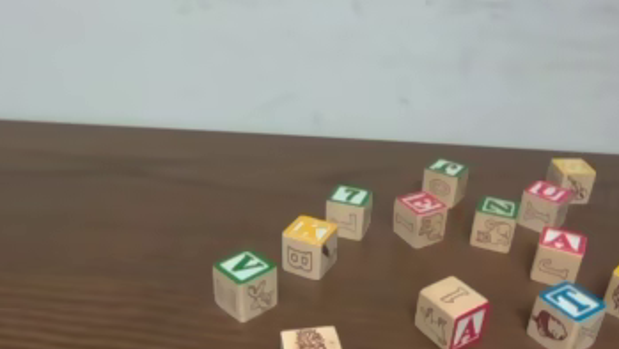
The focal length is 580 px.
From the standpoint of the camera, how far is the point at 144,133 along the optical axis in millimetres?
627

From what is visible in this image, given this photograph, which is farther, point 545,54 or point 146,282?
point 545,54

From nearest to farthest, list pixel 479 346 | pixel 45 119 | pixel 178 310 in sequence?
pixel 479 346, pixel 178 310, pixel 45 119

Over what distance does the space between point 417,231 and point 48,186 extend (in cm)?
32.6

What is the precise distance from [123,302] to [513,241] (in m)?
0.29

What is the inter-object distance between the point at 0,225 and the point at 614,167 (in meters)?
0.56

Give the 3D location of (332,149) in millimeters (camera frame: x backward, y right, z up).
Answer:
(-596, 24, 24)

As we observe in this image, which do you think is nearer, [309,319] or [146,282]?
[309,319]

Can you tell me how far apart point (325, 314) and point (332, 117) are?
11.71 inches

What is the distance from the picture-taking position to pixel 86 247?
0.43 meters

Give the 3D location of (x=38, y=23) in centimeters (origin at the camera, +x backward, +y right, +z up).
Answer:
(-61.4, -28.1, 15.5)

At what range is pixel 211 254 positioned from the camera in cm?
42.4

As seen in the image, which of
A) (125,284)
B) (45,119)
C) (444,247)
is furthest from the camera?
(45,119)

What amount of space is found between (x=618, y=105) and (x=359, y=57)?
0.27 m

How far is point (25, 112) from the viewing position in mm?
658

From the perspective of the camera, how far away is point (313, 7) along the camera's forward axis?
0.58 meters

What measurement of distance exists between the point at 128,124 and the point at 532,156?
1.428 feet

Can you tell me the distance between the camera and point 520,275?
1.336 ft

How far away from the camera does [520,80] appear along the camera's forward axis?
586mm

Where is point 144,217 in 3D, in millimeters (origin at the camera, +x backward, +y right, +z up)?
(-470, -134, -35)

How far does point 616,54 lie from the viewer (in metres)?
0.57

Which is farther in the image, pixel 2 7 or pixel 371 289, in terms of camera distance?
pixel 2 7

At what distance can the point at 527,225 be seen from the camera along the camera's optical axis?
1.523 feet
